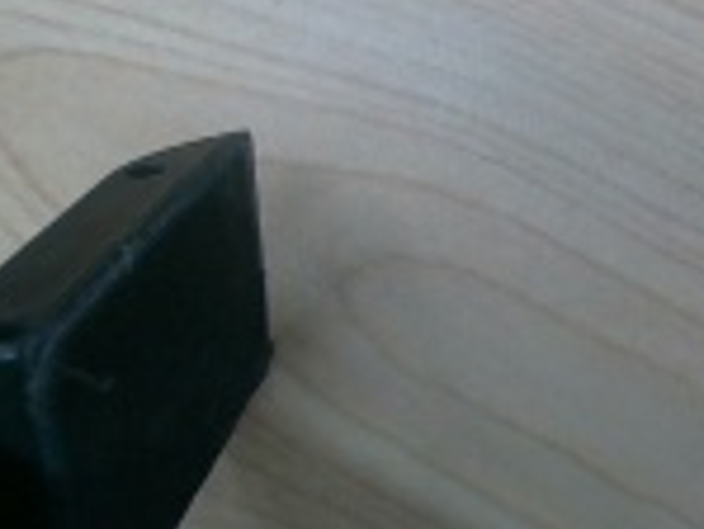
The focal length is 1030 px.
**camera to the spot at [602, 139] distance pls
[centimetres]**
10.9

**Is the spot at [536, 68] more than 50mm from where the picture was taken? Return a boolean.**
true

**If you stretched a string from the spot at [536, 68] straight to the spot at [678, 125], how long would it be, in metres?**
0.017

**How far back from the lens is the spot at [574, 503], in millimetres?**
99

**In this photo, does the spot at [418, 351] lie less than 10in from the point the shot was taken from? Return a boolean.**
true

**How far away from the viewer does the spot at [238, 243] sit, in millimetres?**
94

